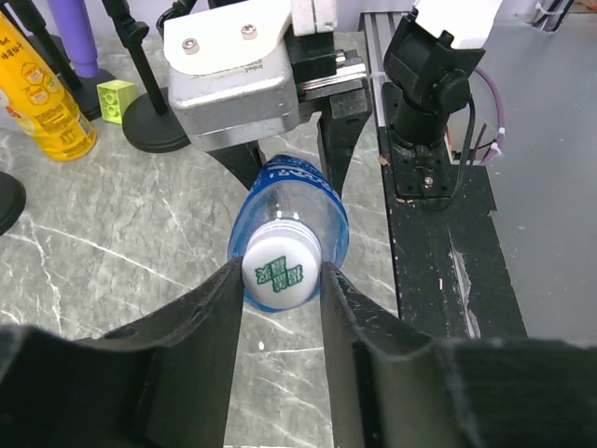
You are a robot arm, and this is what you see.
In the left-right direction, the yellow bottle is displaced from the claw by 0.285 m left.
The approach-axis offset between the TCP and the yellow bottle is 0.273 m.
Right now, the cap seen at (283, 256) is 0.016 m from the gripper tips.
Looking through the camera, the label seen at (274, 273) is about 0.136 m away.
